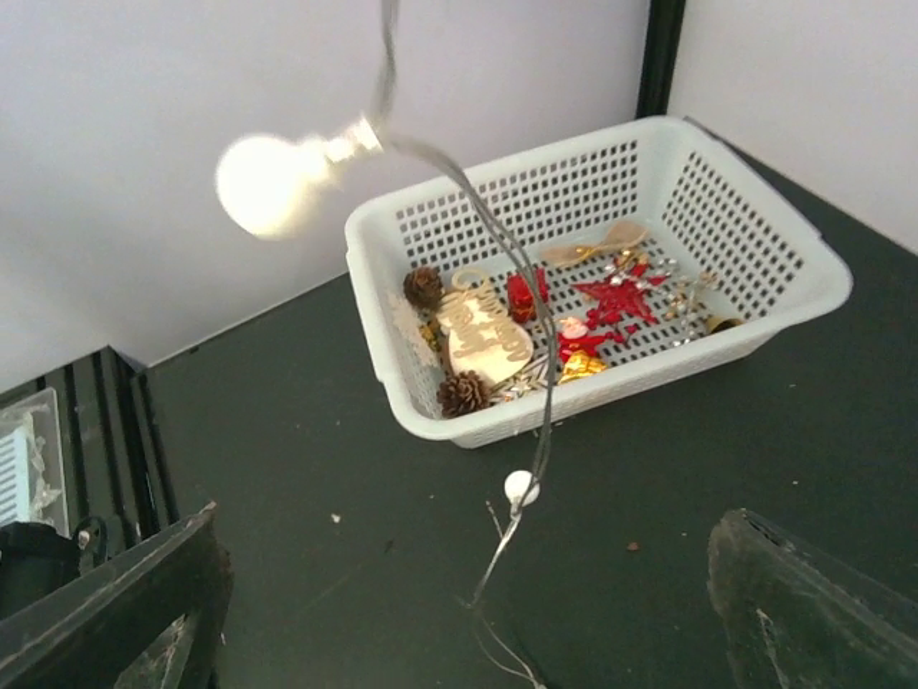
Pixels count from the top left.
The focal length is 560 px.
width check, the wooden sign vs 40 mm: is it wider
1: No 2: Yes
2
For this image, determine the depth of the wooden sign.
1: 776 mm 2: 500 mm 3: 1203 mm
2
